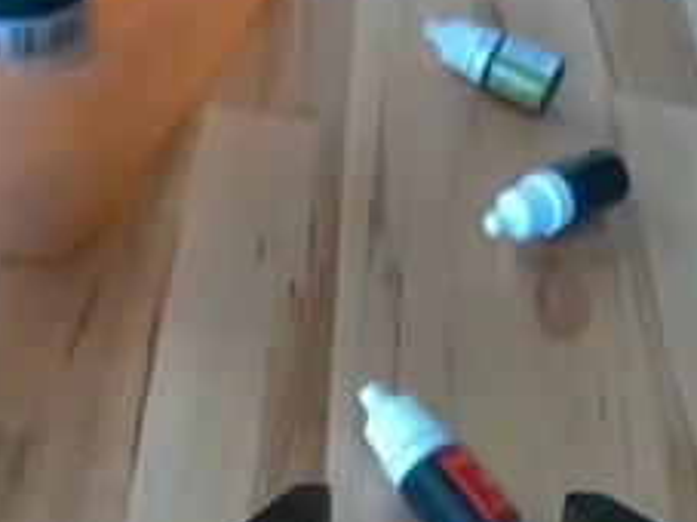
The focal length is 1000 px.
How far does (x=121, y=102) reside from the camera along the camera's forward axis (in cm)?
24.7

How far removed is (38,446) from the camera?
0.746 feet

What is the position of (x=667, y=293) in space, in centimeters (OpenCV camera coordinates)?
(9.6, 1.0, 29.7)

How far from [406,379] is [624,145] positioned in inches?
5.25

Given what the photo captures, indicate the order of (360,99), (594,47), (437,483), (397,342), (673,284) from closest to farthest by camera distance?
(437,483), (397,342), (673,284), (360,99), (594,47)

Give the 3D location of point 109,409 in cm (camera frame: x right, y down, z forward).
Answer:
(-5.7, 3.6, 23.7)

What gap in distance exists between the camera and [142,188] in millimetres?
288

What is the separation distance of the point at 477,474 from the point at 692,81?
0.700ft

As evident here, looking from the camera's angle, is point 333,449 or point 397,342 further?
point 397,342

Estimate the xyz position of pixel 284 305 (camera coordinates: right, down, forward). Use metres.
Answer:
(-0.017, 0.012, 0.268)

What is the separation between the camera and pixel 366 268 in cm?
28.2

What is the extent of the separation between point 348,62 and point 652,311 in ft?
0.430

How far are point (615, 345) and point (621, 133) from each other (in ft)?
0.312

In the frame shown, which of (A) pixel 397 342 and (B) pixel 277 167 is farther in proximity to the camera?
(B) pixel 277 167

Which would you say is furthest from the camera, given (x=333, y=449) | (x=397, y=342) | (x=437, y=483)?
(x=397, y=342)

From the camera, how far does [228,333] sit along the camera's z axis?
0.849 ft

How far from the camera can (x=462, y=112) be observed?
0.336 m

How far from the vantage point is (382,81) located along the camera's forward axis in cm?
34.0

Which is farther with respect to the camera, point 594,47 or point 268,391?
point 594,47

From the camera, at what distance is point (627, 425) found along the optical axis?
0.857ft

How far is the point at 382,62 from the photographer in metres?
0.346
